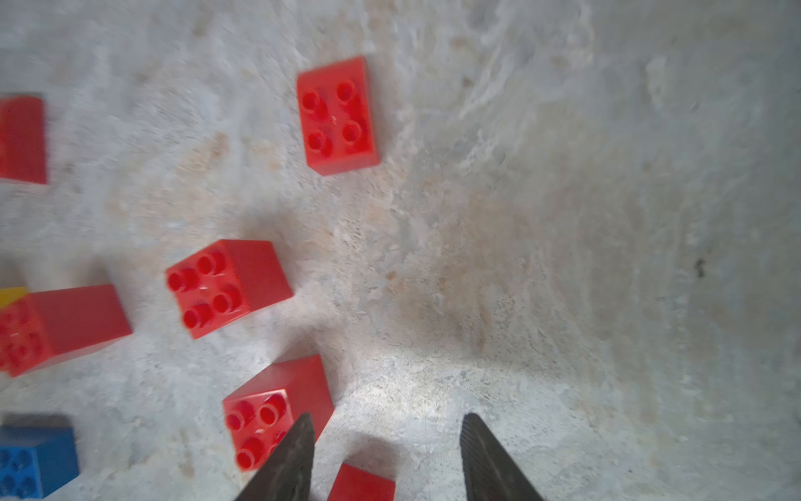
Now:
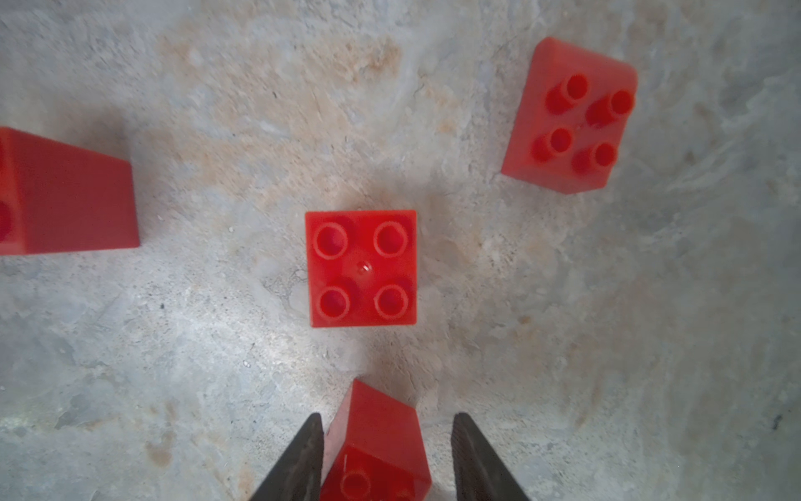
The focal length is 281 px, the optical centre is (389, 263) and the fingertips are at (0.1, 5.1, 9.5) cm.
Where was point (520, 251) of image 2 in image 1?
[363, 225]
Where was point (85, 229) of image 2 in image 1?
[89, 332]
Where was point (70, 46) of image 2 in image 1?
[68, 233]
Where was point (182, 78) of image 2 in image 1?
[121, 220]
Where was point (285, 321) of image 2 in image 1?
[227, 347]
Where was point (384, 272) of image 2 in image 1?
[213, 286]
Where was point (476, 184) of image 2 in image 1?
[309, 192]
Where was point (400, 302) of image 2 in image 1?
[226, 301]
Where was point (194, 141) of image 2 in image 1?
[139, 254]
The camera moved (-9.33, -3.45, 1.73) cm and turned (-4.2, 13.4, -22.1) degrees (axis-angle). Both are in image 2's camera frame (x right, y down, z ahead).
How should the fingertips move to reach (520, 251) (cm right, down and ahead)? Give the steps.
In image 1: (363, 225)
Lens distortion: small
Corrected for the turn = (363, 225) rotated by (4.2, -13.4, 22.1) degrees = (317, 182)
Disparity in x = 317 − 520 = -203 px
Pixels from centre = 317 − 389 = -72 px
Depth = (focal length × move right − pixels from centre × move ahead) / disparity = (281 × (-9.33) − (-72) × 1.73) / (-203) = (-2621.73 − (-124.56)) / (-203) = -2497.17 / (-203) = 12.3 cm
Right of the camera = (x − centre x) × depth / focal length = (520 − 389) × 12.3 / 281 = 5.7 cm
Down from the camera = (y − centre y) × depth / focal length = (251 − 263) × 12.3 / 281 = -0.5 cm
Offset = (right, down, depth) − fingertips = (5.7, -0.5, 12.3) − (0.1, 5.1, 9.5) = (5.6, -5.6, 2.8) cm
Between the fingers? no
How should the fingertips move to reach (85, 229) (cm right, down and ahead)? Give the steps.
In image 1: (89, 332)
Lens distortion: small
Corrected for the turn = (89, 332) rotated by (4.2, -13.4, 22.1) degrees = (-104, 155)
Disparity in x = -104 − 85 = -189 px
Pixels from centre = -104 − 389 = -493 px
Depth = (focal length × move right − pixels from centre × move ahead) / disparity = (281 × (-9.33) − (-493) × 1.73) / (-189) = (-2621.73 − (-852.89)) / (-189) = -1768.84 / (-189) = 9.4 cm
Right of the camera = (x − centre x) × depth / focal length = (85 − 389) × 9.4 / 281 = -10.2 cm
Down from the camera = (y − centre y) × depth / focal length = (229 − 263) × 9.4 / 281 = -1.1 cm
Offset = (right, down, depth) − fingertips = (-10.2, -1.1, 9.4) − (0.1, 5.1, 9.5) = (-10.3, -6.2, -0.1) cm
Between the fingers? no
